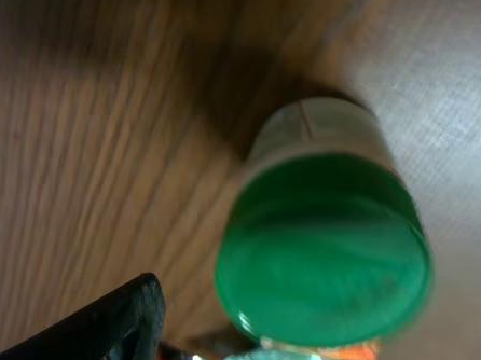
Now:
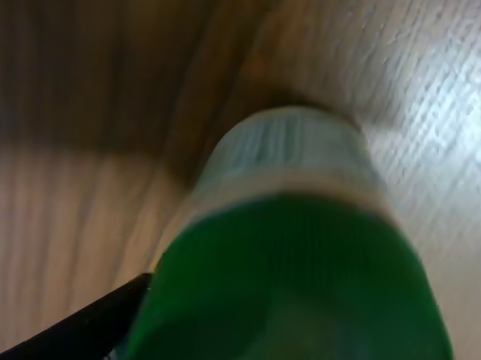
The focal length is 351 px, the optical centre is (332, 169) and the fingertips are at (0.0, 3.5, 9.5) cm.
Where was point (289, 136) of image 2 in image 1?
[341, 117]
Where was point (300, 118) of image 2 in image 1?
[344, 106]
